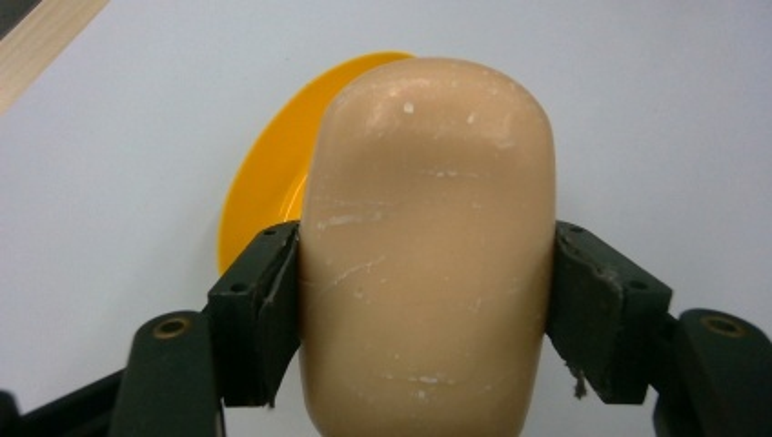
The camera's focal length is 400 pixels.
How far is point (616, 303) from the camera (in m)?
0.067
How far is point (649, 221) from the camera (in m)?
0.190
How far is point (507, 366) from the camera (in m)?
0.081
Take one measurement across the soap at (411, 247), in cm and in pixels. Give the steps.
Actual size ≈ 5.4 cm
Edge pixels: (299, 247), (550, 247)
Apparent size = 550 − 299 = 251 px
